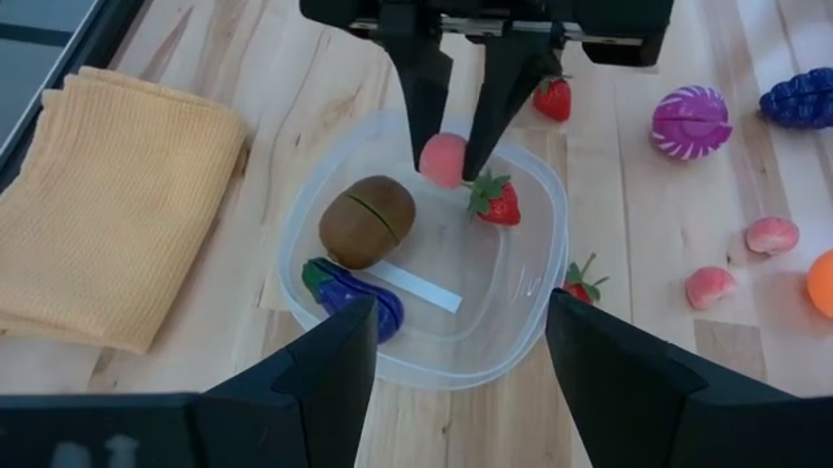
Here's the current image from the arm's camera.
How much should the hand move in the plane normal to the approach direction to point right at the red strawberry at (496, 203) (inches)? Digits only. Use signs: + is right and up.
+1.6, -0.8
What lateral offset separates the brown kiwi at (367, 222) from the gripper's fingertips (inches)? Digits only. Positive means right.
-1.7
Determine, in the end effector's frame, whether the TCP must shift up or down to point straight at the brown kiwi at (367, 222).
down
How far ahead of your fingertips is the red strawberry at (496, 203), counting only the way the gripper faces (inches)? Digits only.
7.3
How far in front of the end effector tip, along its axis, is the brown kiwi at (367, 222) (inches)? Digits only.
5.9
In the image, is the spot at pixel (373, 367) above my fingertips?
no
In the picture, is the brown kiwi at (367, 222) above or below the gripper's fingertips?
above
